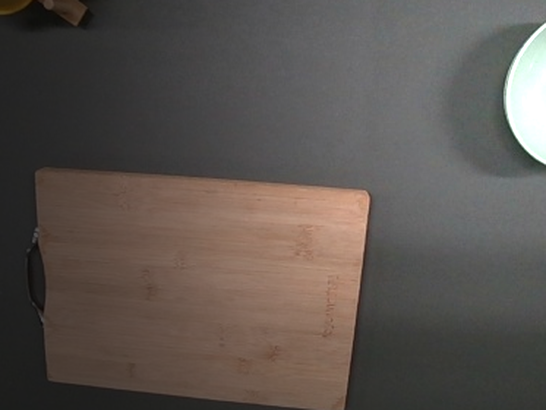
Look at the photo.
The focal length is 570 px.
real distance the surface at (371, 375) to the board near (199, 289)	20.4 cm.
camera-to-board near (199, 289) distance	57.3 cm.
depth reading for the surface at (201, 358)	59.1 cm.
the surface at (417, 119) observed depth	53.8 cm.
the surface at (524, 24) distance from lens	51.6 cm.
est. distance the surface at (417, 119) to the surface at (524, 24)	11.9 cm.
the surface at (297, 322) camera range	57.4 cm.
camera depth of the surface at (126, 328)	58.9 cm.
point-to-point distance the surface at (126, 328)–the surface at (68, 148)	19.6 cm.
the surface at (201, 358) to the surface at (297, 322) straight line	11.1 cm.
